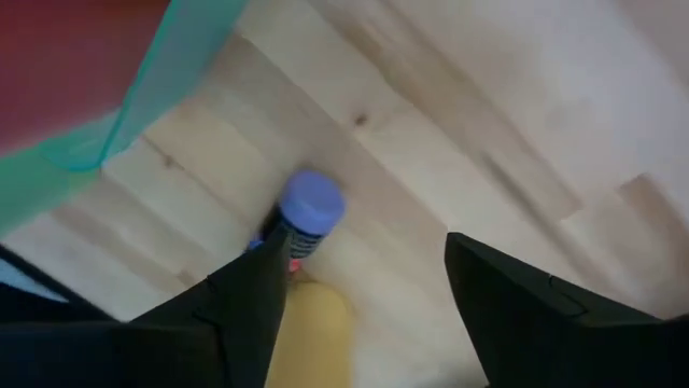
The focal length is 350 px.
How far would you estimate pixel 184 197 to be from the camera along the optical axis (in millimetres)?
221

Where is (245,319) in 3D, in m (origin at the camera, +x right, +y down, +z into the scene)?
(-0.019, 0.025, 0.068)

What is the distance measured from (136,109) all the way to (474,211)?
162mm

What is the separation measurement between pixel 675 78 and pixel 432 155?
0.100 metres

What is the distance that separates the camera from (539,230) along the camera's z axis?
185 mm

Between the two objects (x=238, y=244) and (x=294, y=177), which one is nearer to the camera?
(x=294, y=177)

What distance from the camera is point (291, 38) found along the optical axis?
160 mm

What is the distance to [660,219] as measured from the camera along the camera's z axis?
0.169 m

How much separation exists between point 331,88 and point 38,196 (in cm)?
16.1

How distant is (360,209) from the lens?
200 millimetres

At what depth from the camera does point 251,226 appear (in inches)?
8.74

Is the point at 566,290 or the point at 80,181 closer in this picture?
the point at 566,290

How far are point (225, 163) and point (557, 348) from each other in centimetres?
18.1

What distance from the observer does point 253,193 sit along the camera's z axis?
0.208m

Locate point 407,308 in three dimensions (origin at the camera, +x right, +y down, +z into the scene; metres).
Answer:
(0.043, 0.078, 0.232)

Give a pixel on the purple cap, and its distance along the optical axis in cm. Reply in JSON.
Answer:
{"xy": [312, 205], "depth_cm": 17.8}

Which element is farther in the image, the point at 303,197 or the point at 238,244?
the point at 238,244

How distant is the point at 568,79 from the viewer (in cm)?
14.7
